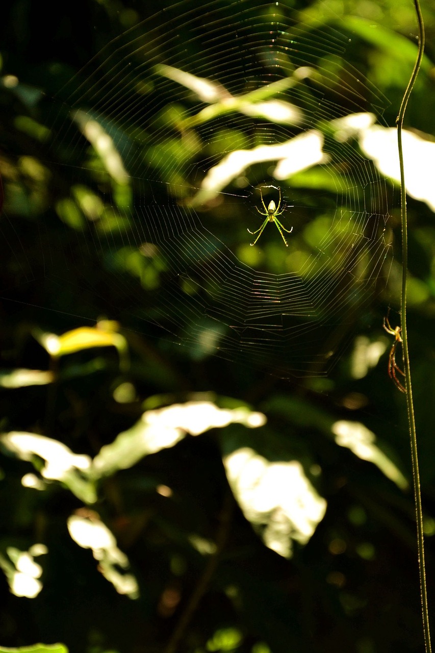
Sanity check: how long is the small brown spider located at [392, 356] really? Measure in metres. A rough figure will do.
approx. 0.03 metres
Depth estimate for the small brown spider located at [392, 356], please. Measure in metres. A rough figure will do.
approx. 0.30 metres
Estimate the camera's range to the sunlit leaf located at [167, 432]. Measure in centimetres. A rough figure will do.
approx. 34 centimetres
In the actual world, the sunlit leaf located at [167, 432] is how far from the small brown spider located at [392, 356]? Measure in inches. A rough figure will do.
approx. 4 inches
